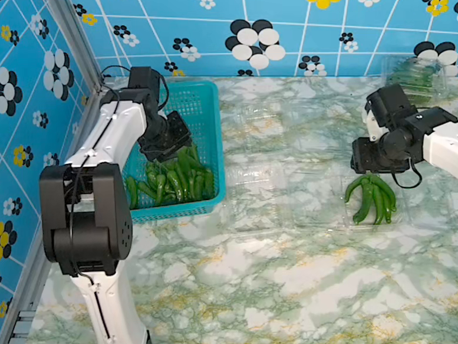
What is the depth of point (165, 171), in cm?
96.9
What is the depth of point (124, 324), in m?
0.607
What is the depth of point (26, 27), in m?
0.950
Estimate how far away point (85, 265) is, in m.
0.560
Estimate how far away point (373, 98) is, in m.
0.764
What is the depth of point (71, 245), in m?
0.528
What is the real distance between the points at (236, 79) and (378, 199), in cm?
52.9
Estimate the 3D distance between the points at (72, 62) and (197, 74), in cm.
32.9
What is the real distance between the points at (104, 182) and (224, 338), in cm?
45.4
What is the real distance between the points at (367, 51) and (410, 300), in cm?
64.4
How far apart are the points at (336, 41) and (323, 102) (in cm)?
17.1
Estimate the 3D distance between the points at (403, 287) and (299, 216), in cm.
25.6
